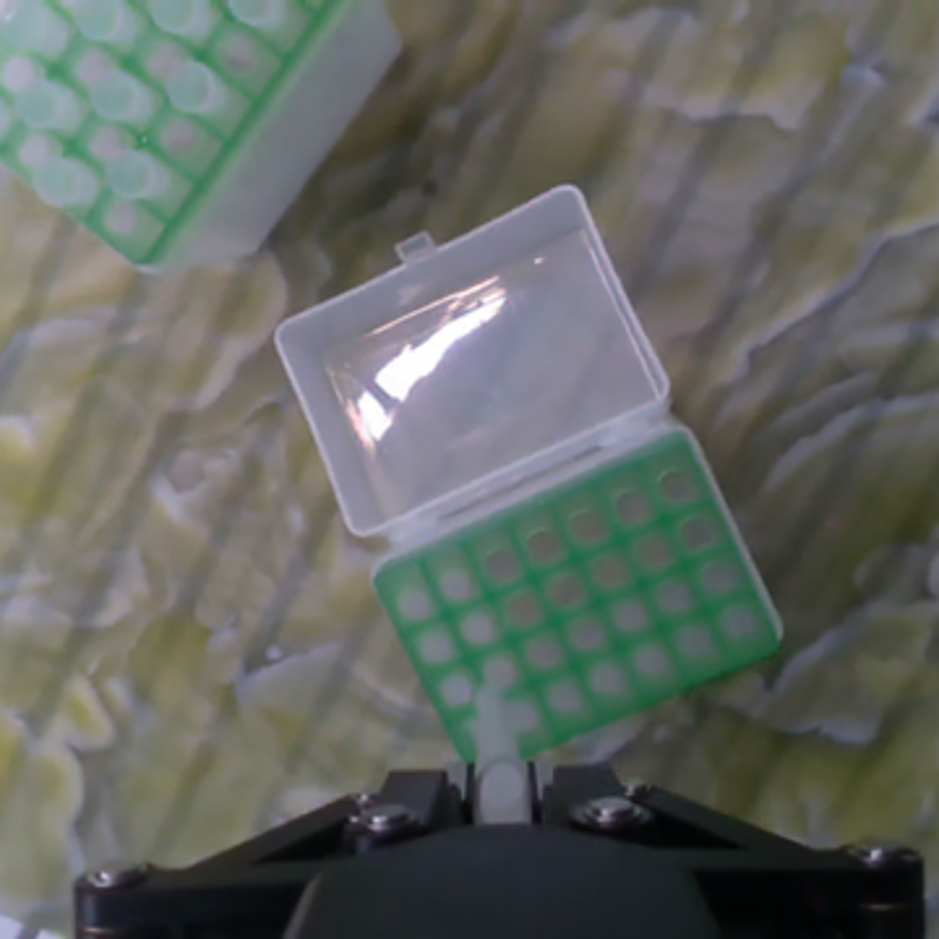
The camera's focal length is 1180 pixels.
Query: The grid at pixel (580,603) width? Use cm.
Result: 8.5
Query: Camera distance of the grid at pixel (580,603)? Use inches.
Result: 16.2
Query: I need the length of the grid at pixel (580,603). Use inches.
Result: 4.8
